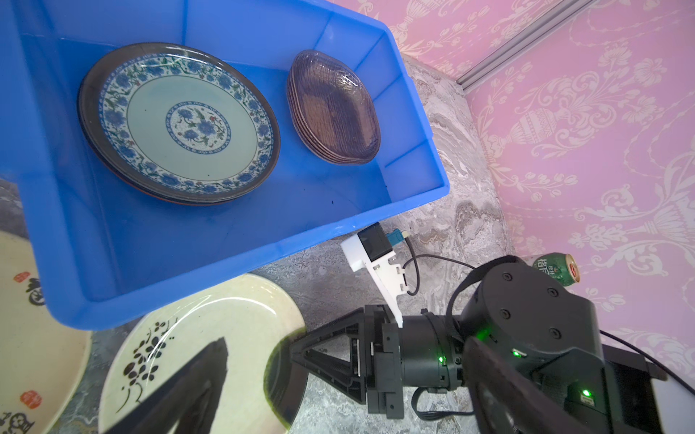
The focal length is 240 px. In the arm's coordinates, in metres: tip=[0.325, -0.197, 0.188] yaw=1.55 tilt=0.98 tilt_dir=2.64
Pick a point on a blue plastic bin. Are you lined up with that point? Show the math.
Blue plastic bin: pixel (126, 250)
Spot straight below the gripper: (236, 329)
Error right in the picture ≈ -0.091 m
Error up in the picture ≈ 0.057 m
Picture right, in the arm's axes = (cos(yaw), sin(yaw)) = (cos(1.55), sin(1.55)) = (0.021, 1.000)
Picture up, in the arm's axes = (-sin(yaw), cos(yaw)) = (-1.000, 0.021)
Move = error right * picture right + error up * picture up = -0.091 * (0.021, 1.000) + 0.057 * (-1.000, 0.021) = (-0.059, -0.090) m
Target = tip + move = (0.325, -0.197) + (-0.059, -0.090) = (0.266, -0.287) m
Length of the move = sqrt((-0.059)^2 + (-0.090)^2) = 0.108 m
Lined up (within 0.02 m)? 0.108 >= 0.02, so no
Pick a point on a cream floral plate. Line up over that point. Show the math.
Cream floral plate: pixel (59, 365)
Spot straight below the gripper: (236, 329)
Error right in the picture ≈ -0.108 m
Error up in the picture ≈ -0.016 m
Picture right, in the arm's axes = (cos(yaw), sin(yaw)) = (cos(1.55), sin(1.55)) = (0.021, 1.000)
Picture up, in the arm's axes = (-sin(yaw), cos(yaw)) = (-1.000, 0.021)
Move = error right * picture right + error up * picture up = -0.108 * (0.021, 1.000) + (-0.016) * (-1.000, 0.021) = (0.014, -0.108) m
Target = tip + move = (0.325, -0.197) + (0.014, -0.108) = (0.339, -0.305) m
Length of the move = sqrt(0.014^2 + (-0.108)^2) = 0.109 m
Lined up to begin with (within 0.02 m)? 0.109 >= 0.02, so no
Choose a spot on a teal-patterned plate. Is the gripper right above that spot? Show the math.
Teal-patterned plate: pixel (179, 125)
Spot straight below the gripper: (236, 329)
Error right in the picture ≈ -0.078 m
Error up in the picture ≈ 0.164 m
Picture right, in the arm's axes = (cos(yaw), sin(yaw)) = (cos(1.55), sin(1.55)) = (0.021, 1.000)
Picture up, in the arm's axes = (-sin(yaw), cos(yaw)) = (-1.000, 0.021)
Move = error right * picture right + error up * picture up = -0.078 * (0.021, 1.000) + 0.164 * (-1.000, 0.021) = (-0.166, -0.075) m
Target = tip + move = (0.325, -0.197) + (-0.166, -0.075) = (0.159, -0.272) m
Length of the move = sqrt((-0.166)^2 + (-0.075)^2) = 0.182 m
Lined up (within 0.02 m)? 0.182 >= 0.02, so no
